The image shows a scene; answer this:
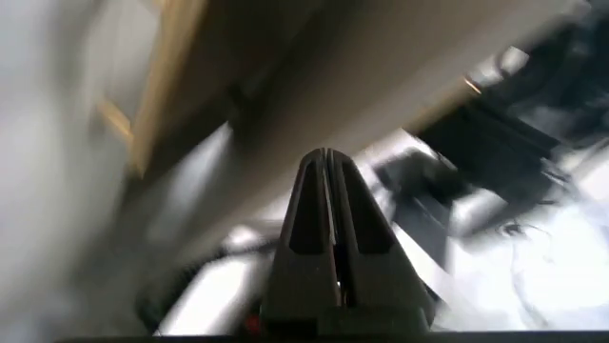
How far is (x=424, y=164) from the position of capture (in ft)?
2.002

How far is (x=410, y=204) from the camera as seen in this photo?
56.1 centimetres

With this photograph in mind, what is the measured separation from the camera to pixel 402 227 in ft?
1.742

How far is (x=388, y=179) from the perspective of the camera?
0.591 metres

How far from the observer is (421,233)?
53.8cm

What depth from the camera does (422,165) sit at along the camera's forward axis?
24.07 inches

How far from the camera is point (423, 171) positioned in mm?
604

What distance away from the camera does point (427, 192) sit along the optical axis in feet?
1.934
